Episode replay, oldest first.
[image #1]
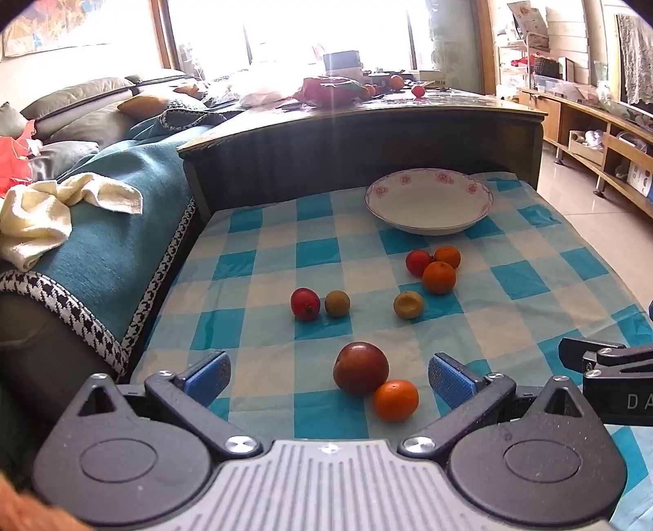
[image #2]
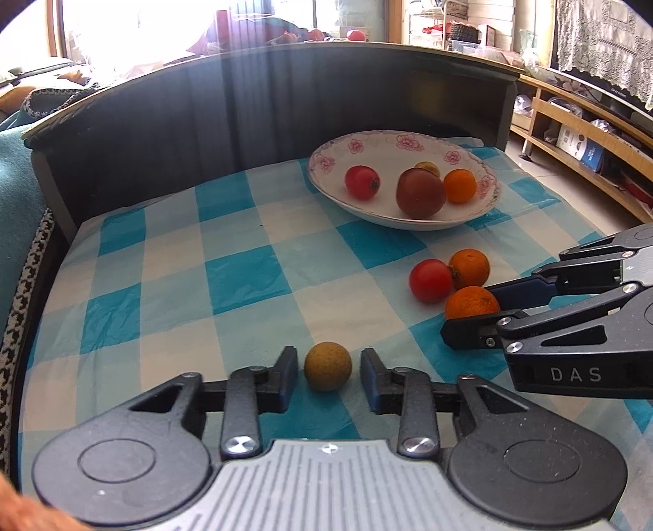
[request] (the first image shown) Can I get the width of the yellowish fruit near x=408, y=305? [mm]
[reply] 29 mm
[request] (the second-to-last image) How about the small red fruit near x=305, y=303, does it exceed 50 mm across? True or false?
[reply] false
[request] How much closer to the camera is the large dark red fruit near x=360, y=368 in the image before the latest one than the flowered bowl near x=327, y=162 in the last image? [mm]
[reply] 70 mm
